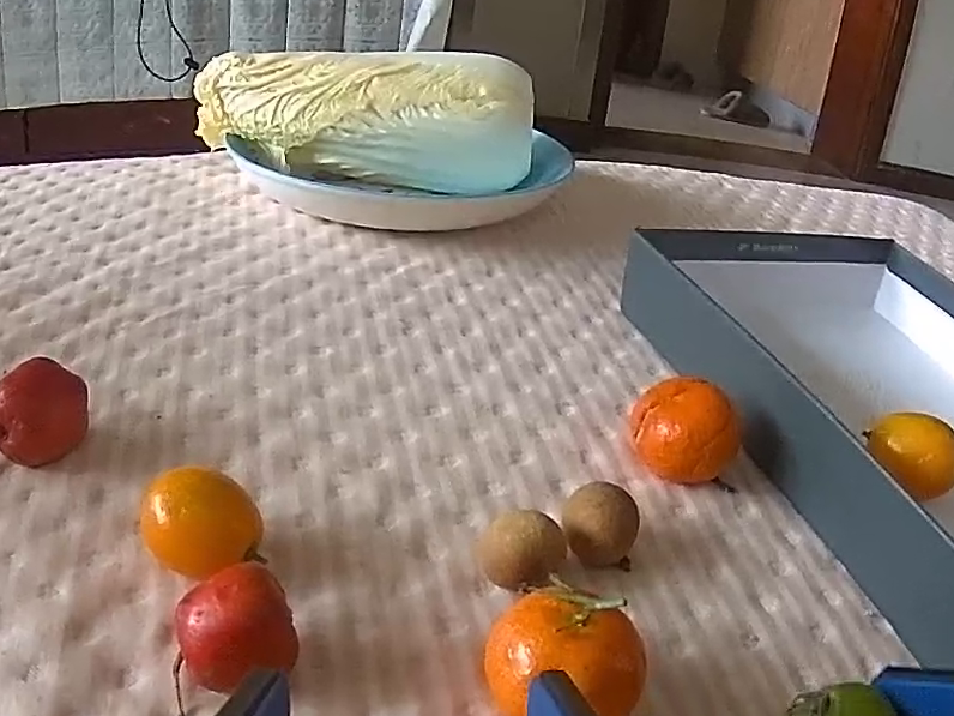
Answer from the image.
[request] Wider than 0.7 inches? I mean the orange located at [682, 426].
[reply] yes
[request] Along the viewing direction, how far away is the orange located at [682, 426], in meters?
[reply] Roughly 0.296 meters from the viewpoint.
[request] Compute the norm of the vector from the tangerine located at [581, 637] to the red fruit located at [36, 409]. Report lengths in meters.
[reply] 0.186 meters
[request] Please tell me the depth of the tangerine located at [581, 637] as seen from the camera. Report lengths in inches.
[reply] It's 8.2 inches away.
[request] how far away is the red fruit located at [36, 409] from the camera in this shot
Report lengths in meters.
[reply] 0.275 meters or so.
